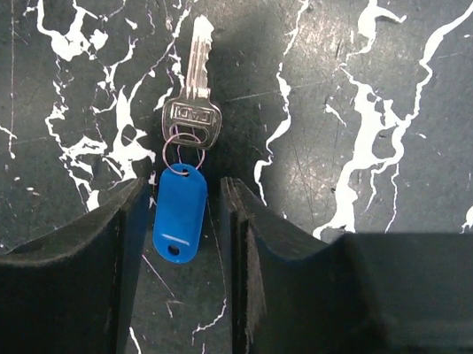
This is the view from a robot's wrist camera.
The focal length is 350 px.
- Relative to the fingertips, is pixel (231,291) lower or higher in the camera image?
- Pixel (231,291) is lower in the camera image.
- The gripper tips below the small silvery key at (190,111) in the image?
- Yes.
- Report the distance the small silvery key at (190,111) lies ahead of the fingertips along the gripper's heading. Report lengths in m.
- Along the gripper's pointing direction, the small silvery key at (190,111) lies ahead of the fingertips by 0.021 m.
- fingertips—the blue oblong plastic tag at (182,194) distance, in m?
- Right now, the blue oblong plastic tag at (182,194) is 0.005 m from the gripper tips.
